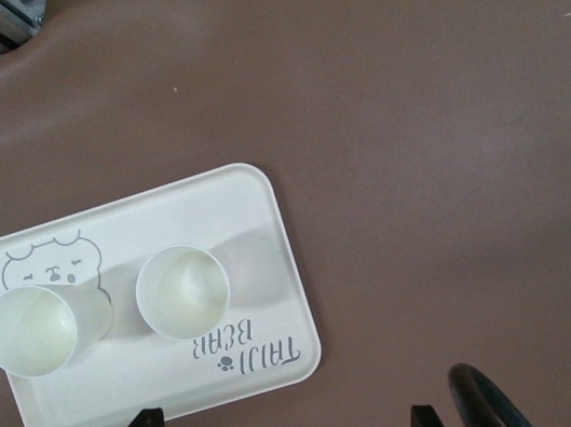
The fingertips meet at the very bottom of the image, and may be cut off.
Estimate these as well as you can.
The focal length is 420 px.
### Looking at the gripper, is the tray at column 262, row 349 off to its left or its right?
Left

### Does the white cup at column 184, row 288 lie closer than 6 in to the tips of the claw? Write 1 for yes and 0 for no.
0

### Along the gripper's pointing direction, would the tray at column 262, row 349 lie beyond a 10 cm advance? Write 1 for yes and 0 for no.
1

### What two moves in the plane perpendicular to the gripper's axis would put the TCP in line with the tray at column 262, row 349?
1.5 in left, 2.3 in down

